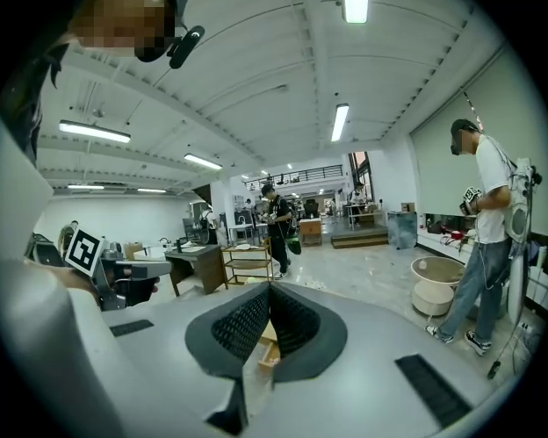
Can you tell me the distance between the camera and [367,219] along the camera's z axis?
404.7cm

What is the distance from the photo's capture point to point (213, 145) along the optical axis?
270.1 cm

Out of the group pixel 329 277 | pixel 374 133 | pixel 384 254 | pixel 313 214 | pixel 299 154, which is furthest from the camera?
pixel 313 214

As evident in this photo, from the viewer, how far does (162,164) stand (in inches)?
104.93

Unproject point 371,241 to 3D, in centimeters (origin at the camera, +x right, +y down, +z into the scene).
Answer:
(244.4, 57.0, 286.9)

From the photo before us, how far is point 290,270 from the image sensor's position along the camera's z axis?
2.351 m

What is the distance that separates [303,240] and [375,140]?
12.029 ft

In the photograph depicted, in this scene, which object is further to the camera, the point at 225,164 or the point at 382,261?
the point at 225,164

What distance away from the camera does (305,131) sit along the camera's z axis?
2.624m

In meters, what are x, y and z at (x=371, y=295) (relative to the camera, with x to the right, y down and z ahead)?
(1.170, 0.919, 1.265)

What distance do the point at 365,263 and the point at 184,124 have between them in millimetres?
4078

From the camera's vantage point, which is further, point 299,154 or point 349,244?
point 299,154

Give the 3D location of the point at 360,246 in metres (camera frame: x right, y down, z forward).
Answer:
(2.153, 0.678, 2.945)

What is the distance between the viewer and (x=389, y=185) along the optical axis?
3.033 meters

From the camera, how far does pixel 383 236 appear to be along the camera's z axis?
2.868 meters

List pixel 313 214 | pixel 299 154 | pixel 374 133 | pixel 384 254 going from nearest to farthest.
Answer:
pixel 384 254
pixel 374 133
pixel 299 154
pixel 313 214

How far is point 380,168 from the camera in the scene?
10.979 feet

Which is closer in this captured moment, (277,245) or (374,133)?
(277,245)

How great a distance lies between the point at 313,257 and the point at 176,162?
430.8 cm

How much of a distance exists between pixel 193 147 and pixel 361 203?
4.866 m

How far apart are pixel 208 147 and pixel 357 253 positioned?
13.699ft

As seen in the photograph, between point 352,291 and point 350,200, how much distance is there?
3.183m

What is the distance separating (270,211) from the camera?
2.063 meters
